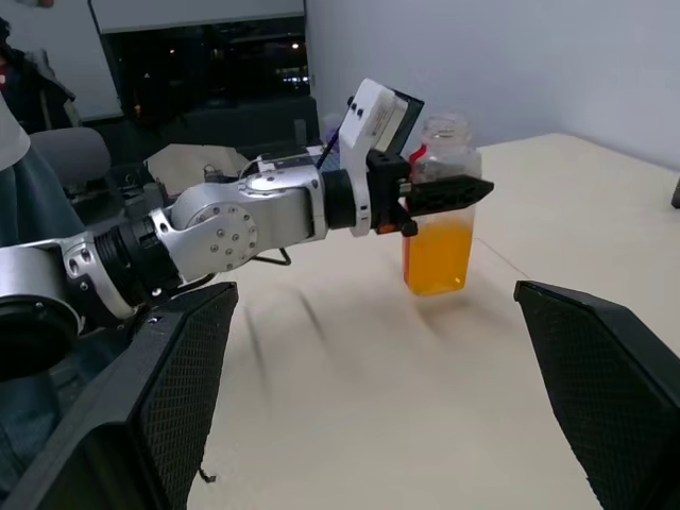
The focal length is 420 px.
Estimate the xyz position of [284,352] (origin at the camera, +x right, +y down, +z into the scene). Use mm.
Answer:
(-46, 88, 378)

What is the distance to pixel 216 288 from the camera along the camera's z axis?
3.80 inches

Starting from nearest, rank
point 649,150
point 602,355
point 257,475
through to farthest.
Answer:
1. point 602,355
2. point 257,475
3. point 649,150

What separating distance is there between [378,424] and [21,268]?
26.3 centimetres

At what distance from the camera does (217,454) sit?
11.64 inches

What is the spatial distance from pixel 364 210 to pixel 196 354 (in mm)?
260

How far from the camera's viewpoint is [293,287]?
1.527 feet

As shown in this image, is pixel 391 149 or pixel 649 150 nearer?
pixel 391 149

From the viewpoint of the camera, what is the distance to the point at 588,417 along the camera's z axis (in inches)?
2.94

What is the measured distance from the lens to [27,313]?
0.811 feet

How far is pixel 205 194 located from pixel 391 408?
0.693 feet

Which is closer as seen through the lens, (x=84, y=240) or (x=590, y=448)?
(x=590, y=448)

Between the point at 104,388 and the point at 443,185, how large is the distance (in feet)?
1.01

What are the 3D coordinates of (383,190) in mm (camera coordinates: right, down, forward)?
(38, -50, 325)

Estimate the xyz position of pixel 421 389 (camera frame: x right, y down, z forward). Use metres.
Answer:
(0.070, 0.108, 0.334)

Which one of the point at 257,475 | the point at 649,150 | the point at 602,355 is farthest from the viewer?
the point at 649,150

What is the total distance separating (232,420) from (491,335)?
23.6 centimetres

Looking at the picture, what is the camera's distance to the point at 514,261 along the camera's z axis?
475mm

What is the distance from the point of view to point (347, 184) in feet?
1.05

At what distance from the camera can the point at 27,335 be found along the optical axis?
252 millimetres

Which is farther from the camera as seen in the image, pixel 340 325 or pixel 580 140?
pixel 580 140

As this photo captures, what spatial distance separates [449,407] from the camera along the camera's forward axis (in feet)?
1.04

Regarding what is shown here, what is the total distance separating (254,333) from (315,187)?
0.17 meters
